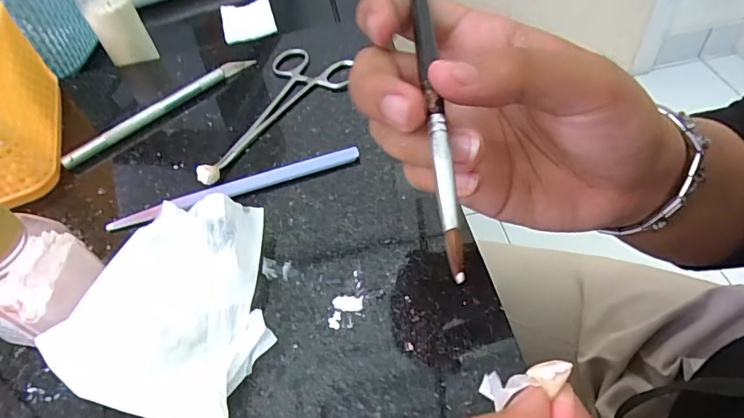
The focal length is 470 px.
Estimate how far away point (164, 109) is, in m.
0.305
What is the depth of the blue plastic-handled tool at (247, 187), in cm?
26.1
